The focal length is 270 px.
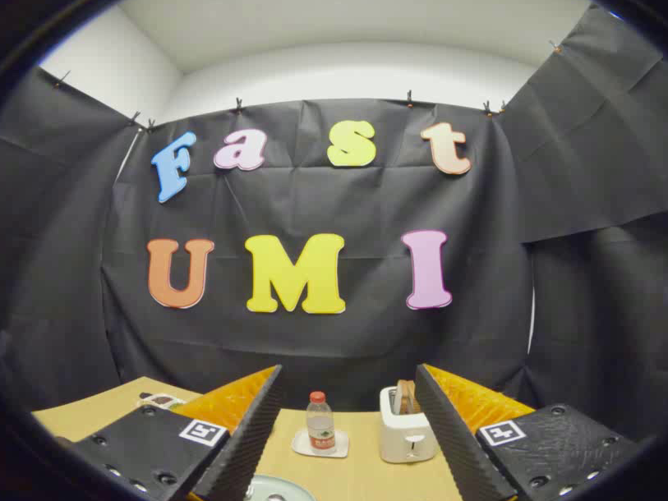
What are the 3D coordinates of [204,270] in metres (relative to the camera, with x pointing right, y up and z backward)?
(-0.480, -0.083, -0.891)

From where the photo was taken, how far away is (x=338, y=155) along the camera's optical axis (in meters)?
0.987

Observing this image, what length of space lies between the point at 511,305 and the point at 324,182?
856 millimetres

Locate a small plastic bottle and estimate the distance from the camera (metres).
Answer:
(319, 422), 0.427 metres

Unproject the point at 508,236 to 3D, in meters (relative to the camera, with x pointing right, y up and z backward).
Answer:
(0.637, 0.062, -0.822)

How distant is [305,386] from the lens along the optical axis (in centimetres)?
78.1

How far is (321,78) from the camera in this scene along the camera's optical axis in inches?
46.84

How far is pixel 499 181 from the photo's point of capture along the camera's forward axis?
0.877 metres

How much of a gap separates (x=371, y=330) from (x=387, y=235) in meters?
0.373

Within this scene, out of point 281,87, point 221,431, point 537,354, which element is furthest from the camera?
point 281,87

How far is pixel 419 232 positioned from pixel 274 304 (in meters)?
0.572

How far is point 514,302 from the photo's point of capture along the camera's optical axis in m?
0.763

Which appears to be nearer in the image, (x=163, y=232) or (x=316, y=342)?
(x=316, y=342)

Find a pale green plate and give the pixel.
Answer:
(293,494)

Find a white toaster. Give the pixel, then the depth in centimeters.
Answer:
(407, 435), 36.3 centimeters

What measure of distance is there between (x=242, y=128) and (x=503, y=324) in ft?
4.662

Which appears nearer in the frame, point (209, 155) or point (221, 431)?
point (221, 431)

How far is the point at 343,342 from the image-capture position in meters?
0.812

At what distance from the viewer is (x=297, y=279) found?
0.876 metres

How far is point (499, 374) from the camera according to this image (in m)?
0.711
